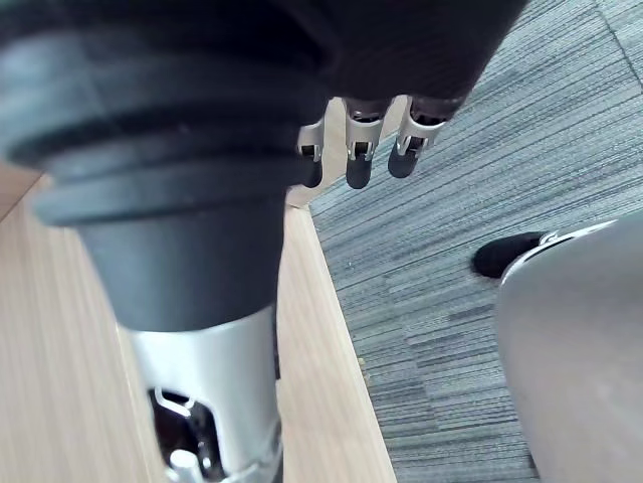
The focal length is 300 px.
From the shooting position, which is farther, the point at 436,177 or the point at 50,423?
the point at 436,177

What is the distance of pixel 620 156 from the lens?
0.45m

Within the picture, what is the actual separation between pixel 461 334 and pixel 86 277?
0.58m

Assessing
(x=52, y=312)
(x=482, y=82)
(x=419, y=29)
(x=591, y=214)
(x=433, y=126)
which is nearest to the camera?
(x=419, y=29)

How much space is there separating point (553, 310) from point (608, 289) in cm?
2.6

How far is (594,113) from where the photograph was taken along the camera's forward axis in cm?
46.3

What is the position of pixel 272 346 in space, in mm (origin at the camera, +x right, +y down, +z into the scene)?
(-10, 22, 73)

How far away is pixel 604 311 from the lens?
142 mm

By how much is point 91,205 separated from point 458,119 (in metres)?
0.64

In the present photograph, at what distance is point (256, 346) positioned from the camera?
0.07 meters

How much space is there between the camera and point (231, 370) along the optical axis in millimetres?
65

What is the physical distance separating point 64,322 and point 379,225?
1.732ft

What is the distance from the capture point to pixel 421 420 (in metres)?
0.58

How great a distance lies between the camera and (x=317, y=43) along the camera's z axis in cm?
5.7

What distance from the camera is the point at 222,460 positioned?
6.9 centimetres

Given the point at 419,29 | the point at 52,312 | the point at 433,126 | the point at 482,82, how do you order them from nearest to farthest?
the point at 419,29
the point at 433,126
the point at 52,312
the point at 482,82

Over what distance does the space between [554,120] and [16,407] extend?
921 mm

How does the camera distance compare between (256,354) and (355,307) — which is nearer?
(256,354)

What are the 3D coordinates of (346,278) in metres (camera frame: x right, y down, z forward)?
(0.072, 0.053, 0.660)

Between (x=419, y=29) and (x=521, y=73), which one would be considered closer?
(x=419, y=29)

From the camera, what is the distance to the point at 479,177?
0.54 m

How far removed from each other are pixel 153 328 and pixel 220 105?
0.146 feet

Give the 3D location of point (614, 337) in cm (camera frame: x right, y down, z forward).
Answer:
(14.1, 3.9, 13.7)
